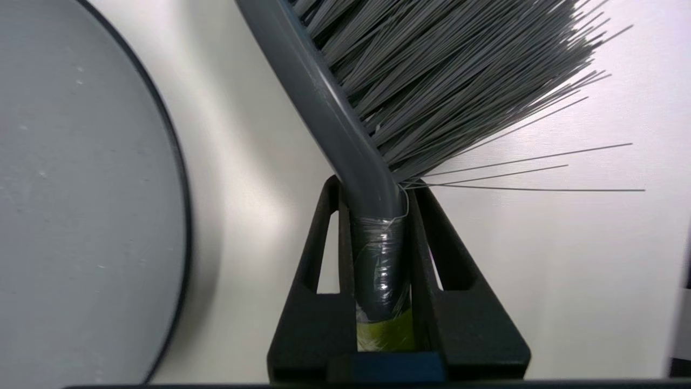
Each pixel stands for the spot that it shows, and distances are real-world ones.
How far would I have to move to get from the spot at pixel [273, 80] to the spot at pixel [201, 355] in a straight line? The vector from the spot at pixel [273, 80] to the spot at pixel [201, 355] has a length of 0.129 meters.
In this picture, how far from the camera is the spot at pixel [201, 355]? The distance from the camera to the spot at pixel [201, 355] comes out to 0.159 meters.
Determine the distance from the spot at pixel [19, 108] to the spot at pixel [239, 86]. The distance separating the spot at pixel [19, 108] and the spot at pixel [239, 86] is roughly 0.094 meters.
